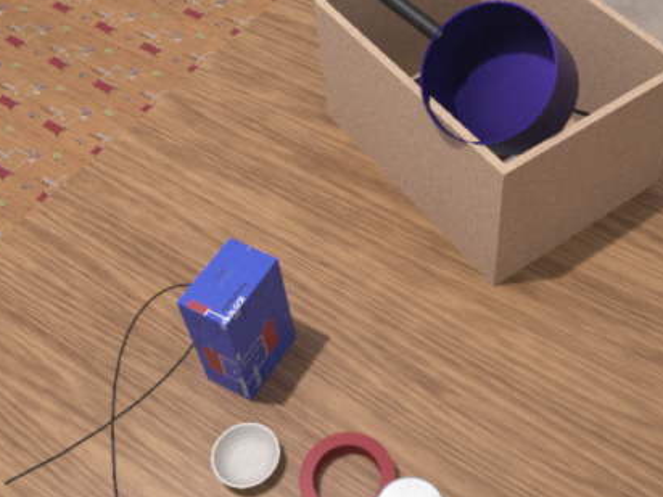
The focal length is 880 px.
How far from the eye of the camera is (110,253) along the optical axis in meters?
1.242

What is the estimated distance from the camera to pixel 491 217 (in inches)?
41.51

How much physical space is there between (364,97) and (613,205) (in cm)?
37.5

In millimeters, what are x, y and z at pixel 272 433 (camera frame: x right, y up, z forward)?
(-67, -212, 1032)

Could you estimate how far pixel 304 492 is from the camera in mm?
984

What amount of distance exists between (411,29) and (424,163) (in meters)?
0.283

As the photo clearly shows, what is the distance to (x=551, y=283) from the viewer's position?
3.751ft

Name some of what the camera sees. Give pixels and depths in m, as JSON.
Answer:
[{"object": "box", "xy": [238, 317], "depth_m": 0.967}, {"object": "bowl", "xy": [245, 455], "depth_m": 1.039}]

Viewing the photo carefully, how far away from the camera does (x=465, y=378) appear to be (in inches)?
42.28

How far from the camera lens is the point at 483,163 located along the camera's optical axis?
39.44 inches

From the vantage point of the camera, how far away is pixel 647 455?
99.4 centimetres

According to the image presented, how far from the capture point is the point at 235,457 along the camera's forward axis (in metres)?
1.039

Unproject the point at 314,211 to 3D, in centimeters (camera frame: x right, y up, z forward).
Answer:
(-2.4, 5.3, 125.3)
